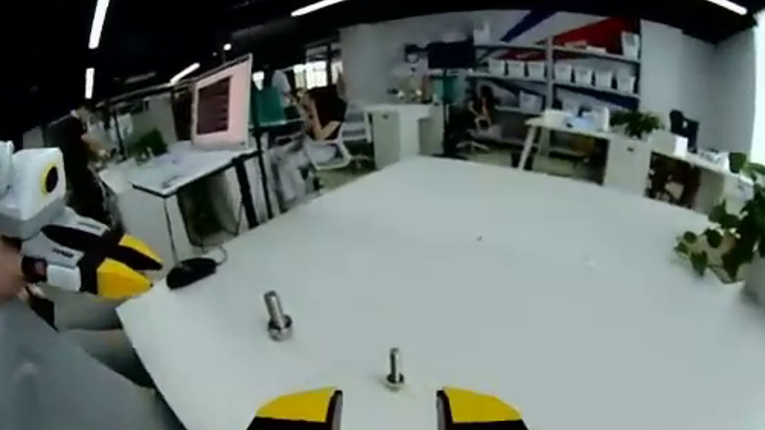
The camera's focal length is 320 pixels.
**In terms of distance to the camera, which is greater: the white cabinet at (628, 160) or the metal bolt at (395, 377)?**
The white cabinet.

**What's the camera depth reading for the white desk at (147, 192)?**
0.632 m.

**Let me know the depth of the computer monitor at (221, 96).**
0.742 m.

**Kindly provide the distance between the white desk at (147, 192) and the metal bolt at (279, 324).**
0.541 m.

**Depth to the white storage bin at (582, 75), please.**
3.516 m.

